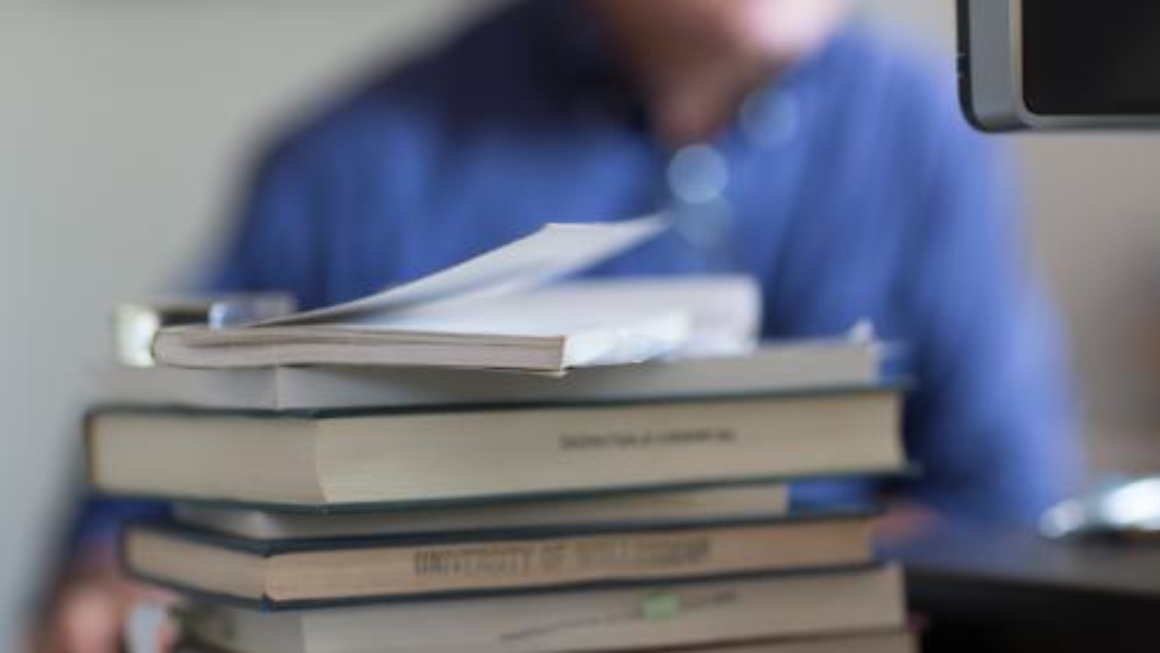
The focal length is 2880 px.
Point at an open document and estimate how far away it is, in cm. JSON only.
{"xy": [503, 314], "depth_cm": 93.7}
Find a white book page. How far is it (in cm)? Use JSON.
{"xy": [503, 270], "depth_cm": 88.9}
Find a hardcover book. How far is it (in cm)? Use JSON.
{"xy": [491, 451], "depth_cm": 86.5}
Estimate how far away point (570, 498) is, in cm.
87.8
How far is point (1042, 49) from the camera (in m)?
0.809
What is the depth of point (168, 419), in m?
0.909
